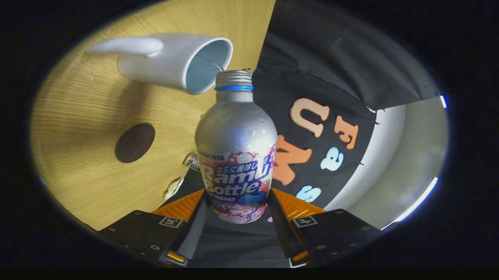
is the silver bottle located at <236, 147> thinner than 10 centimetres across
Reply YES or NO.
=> YES
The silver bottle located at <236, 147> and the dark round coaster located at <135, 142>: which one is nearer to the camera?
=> the silver bottle
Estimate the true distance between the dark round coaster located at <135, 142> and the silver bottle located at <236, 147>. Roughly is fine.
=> 0.21 metres
